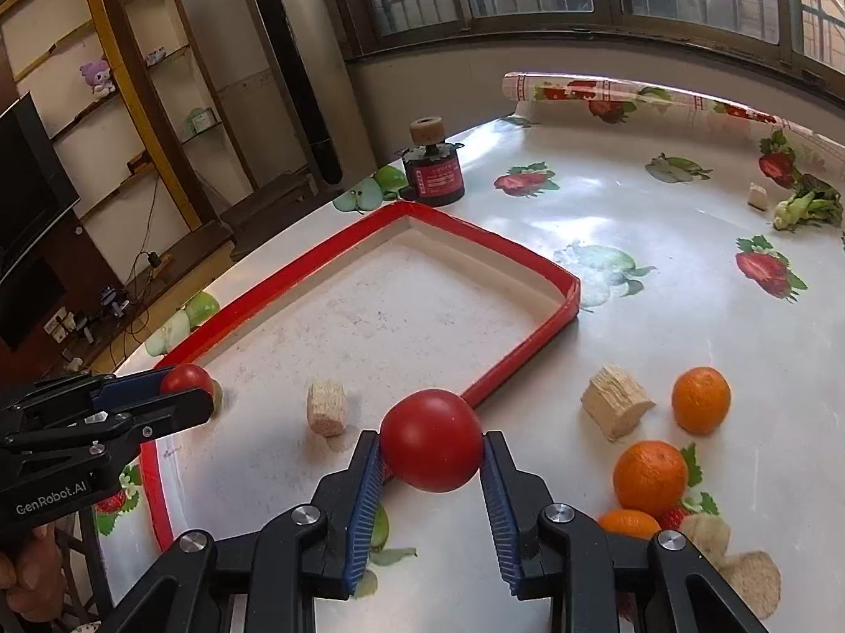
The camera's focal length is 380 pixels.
As for the tray at (413,298) and the small orange at (700,397), the farther away is the tray.
Comparing how far the beige sugarcane chunk at (613,399) and the red tomato at (430,433) are from the camera, the nearer is the red tomato.
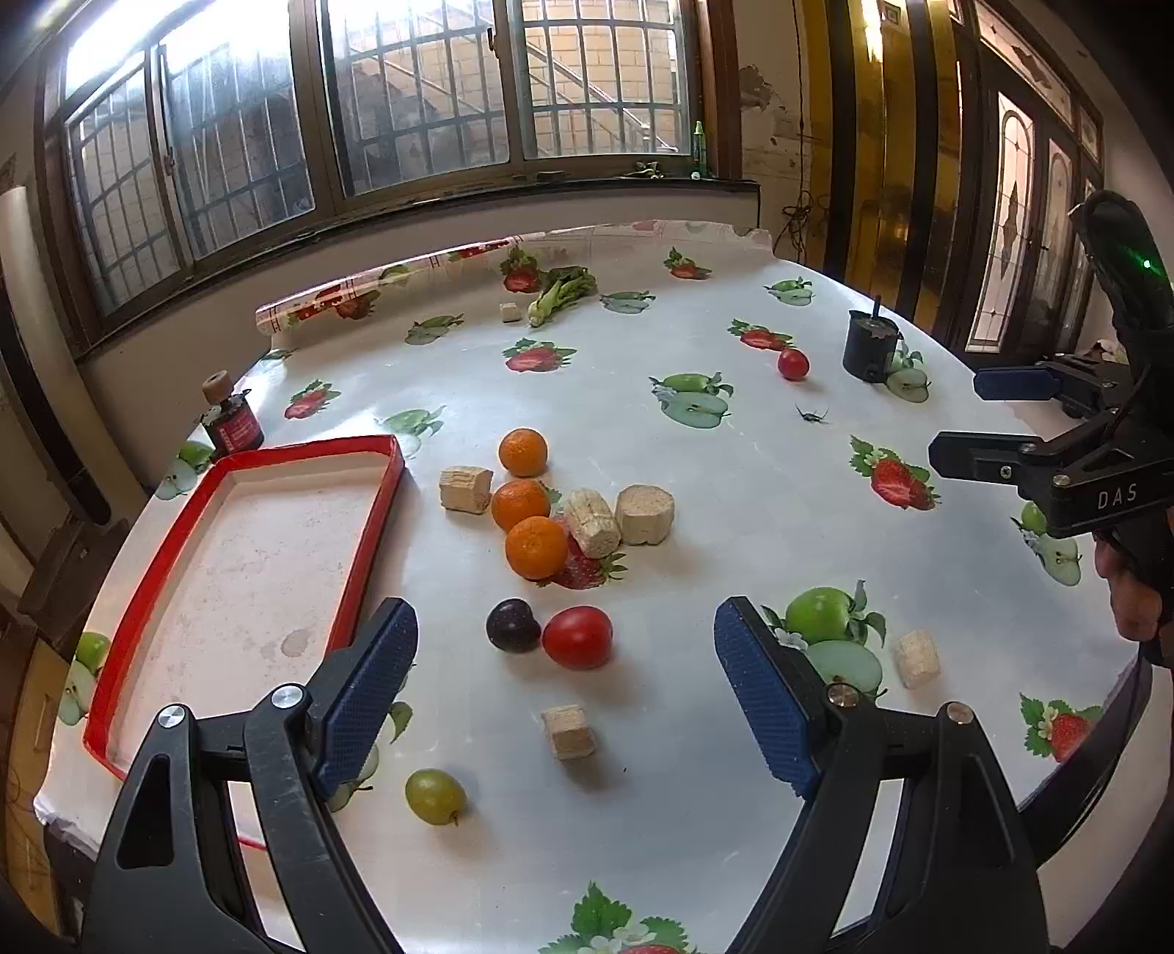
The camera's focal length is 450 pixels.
As for the red tomato at (577,637) and the green fruit at (434,793), the farther away is the red tomato.
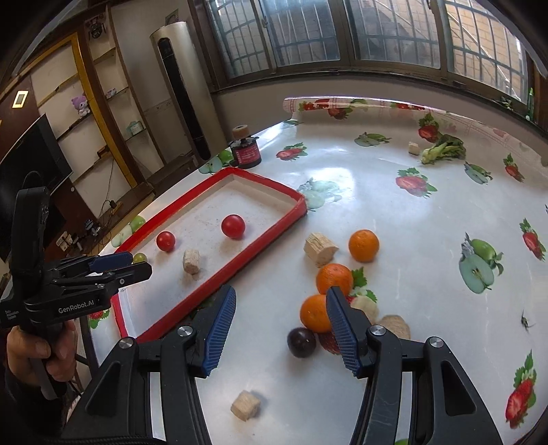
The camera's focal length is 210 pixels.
As for the beige sugarcane chunk at (320,249) and the red tomato at (233,226), the farther away is the red tomato.
